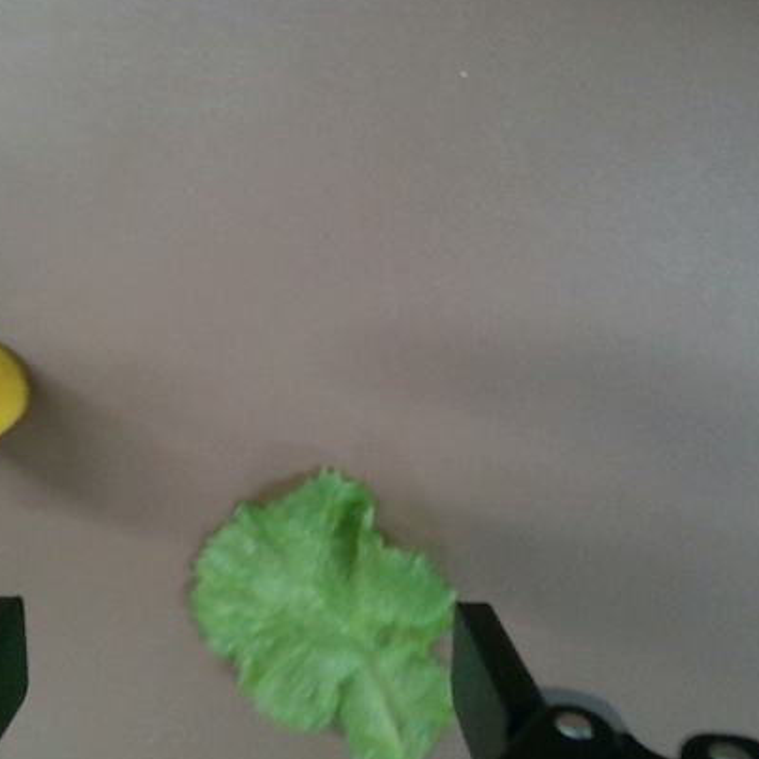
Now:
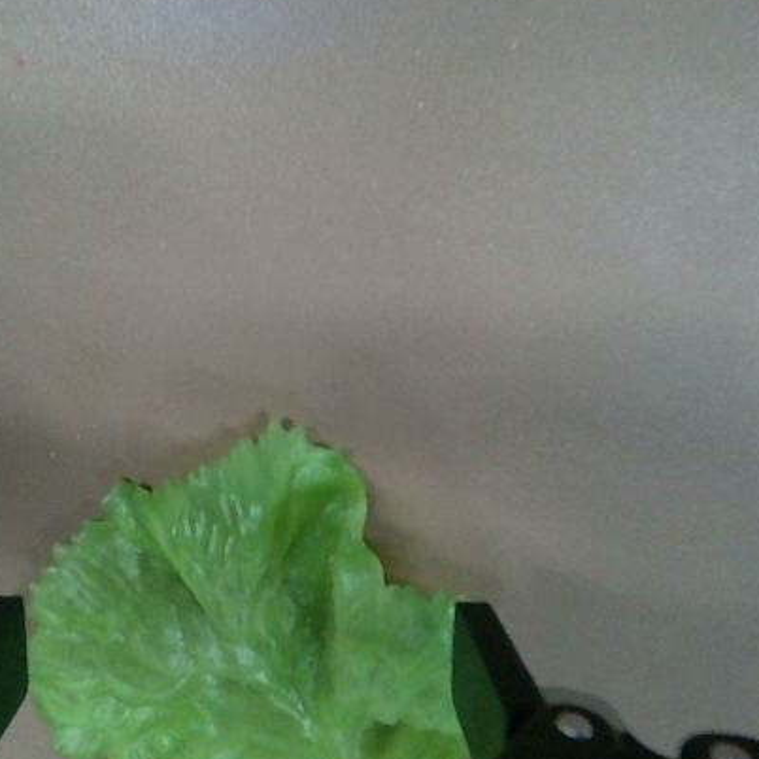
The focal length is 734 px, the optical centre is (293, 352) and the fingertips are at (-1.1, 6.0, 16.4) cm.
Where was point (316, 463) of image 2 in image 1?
[346, 489]
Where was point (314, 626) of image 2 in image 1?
[347, 573]
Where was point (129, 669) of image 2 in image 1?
[249, 602]
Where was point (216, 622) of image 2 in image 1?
[296, 574]
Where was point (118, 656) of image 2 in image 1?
[243, 595]
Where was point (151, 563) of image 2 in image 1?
[260, 545]
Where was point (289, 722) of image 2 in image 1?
[335, 627]
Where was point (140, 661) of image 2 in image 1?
[255, 598]
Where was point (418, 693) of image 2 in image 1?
[402, 603]
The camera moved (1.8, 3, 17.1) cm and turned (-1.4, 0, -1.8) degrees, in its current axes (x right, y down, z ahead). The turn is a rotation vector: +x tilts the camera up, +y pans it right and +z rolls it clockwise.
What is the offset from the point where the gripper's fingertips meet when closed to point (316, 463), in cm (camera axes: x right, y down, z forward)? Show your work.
Same point in image 1: (346, 489)
Lens distortion: small
With the camera's turn undone = (346, 489) rotated by (1.4, 0, 1.8) degrees = (342, 472)
Disparity in x = 342 − 316 = 26 px
Pixels from centre = 342 − 293 = 49 px
Depth = (focal length × move right − pixels from centre × move ahead) / disparity = (734 × 1.8 − 49 × 17.1) / 26 = (1321.2 − 837.9) / 26 = 483.3 / 26 = 18.6 cm
Right of the camera = (x − centre x) × depth / focal length = (316 − 293) × 18.6 / 734 = 0.6 cm
Down from the camera = (y − centre y) × depth / focal length = (463 − 352) × 18.6 / 734 = 2.8 cm
Offset = (right, down, depth) − fingertips = (0.6, 2.8, 18.6) − (-1.1, 6.0, 16.4) = (1.7, -3.2, 2.2) cm
Between the fingers? no
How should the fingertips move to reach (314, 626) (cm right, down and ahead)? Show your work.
Same point in image 1: (347, 573)
Lens distortion: small
With the camera's turn undone = (347, 573) rotated by (1.4, 0, 1.8) degrees = (340, 555)
Disparity in y = 555 − 626 = -71 px
Pixels from centre = 555 − 352 = 203 px
Depth = (focal length × move down − pixels from centre × move ahead) / disparity = (734 × 3 − 203 × 17.1) / (-71) = (2202 − 3471.3) / (-71) = -1269.3 / (-71) = 17.9 cm
Right of the camera = (x − centre x) × depth / focal length = (314 − 293) × 17.9 / 734 = 0.5 cm
Down from the camera = (y − centre y) × depth / focal length = (626 − 352) × 17.9 / 734 = 6.7 cm
Offset = (right, down, depth) − fingertips = (0.5, 6.7, 17.9) − (-1.1, 6.0, 16.4) = (1.6, 0.7, 1.5) cm
Between the fingers? maybe
